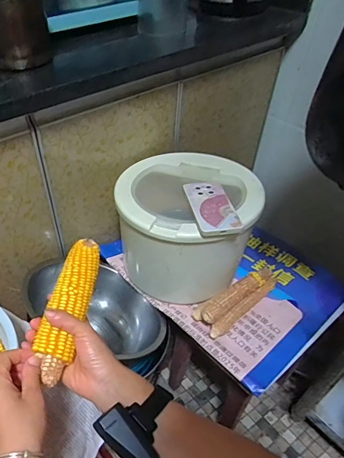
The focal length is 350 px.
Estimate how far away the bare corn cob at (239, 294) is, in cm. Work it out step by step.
Edge pixels: (200, 319), (269, 269)
Physical span ≈ 17.6 cm
Span in pixels = √((269 - 200)² + (319 - 269)²) = 85 px
Distance = focal length × physical span / span in pixels = 350 × 17.6 / 85 = 72.5 cm
